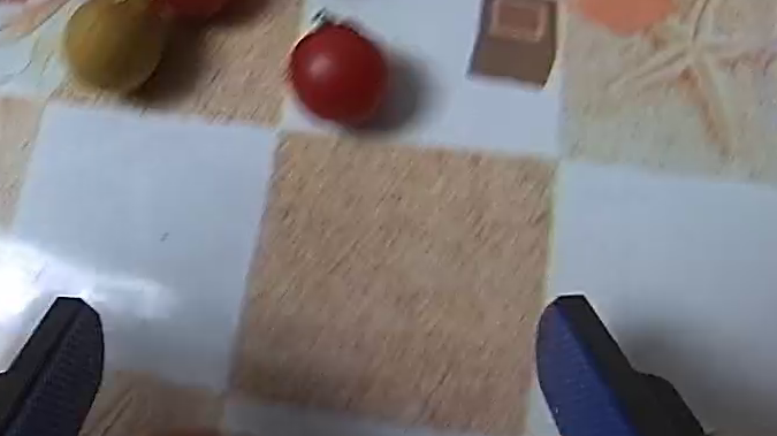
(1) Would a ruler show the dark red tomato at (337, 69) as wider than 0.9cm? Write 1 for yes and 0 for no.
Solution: 1
